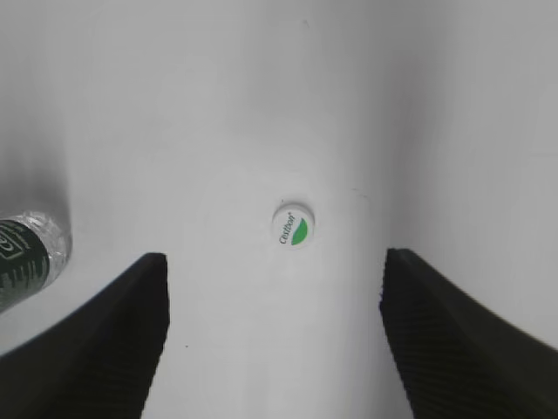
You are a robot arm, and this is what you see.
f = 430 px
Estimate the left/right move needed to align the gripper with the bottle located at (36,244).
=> 16.2 cm left, roughly.
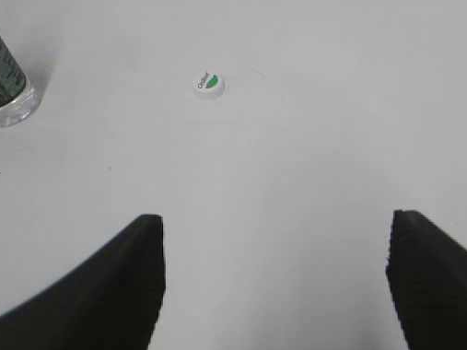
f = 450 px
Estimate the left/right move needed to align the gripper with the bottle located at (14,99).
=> 24.2 cm left, roughly.
